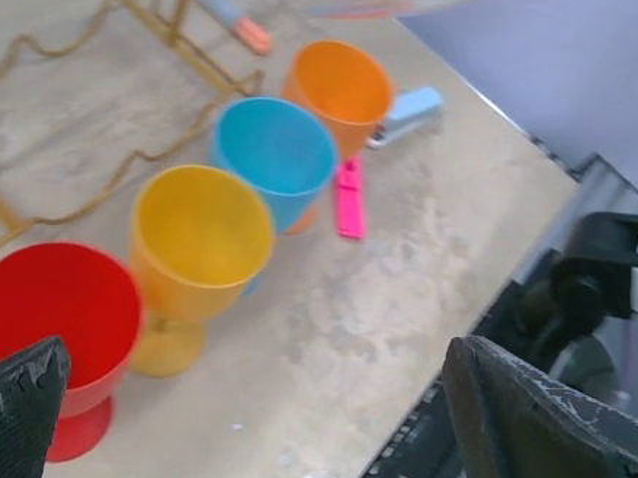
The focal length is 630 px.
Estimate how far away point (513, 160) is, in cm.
75.1
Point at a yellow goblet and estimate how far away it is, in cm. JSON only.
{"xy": [199, 223], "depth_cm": 41.9}
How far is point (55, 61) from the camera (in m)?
0.59
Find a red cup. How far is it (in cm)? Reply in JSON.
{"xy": [58, 289], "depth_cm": 35.0}
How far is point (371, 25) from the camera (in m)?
0.79
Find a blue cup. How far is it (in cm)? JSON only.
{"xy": [272, 144], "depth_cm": 45.7}
